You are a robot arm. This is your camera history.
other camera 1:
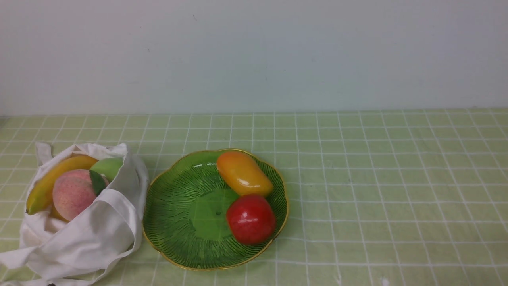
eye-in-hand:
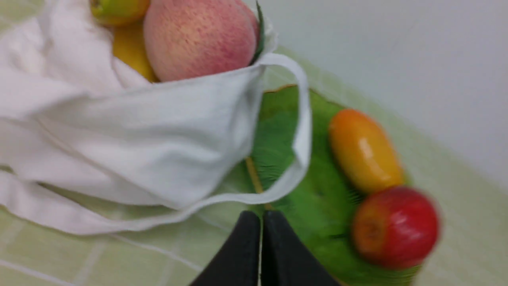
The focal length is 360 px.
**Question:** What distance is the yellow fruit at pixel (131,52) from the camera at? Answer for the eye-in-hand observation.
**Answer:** approximately 9.0 inches

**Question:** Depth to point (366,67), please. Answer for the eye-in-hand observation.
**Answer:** approximately 23.8 inches

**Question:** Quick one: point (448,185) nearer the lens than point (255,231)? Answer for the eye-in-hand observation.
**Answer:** no

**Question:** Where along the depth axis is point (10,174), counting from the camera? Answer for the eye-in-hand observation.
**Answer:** approximately 8.2 inches

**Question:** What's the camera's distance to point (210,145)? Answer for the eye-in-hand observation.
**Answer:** approximately 8.5 inches

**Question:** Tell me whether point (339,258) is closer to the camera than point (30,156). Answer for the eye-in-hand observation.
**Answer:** no

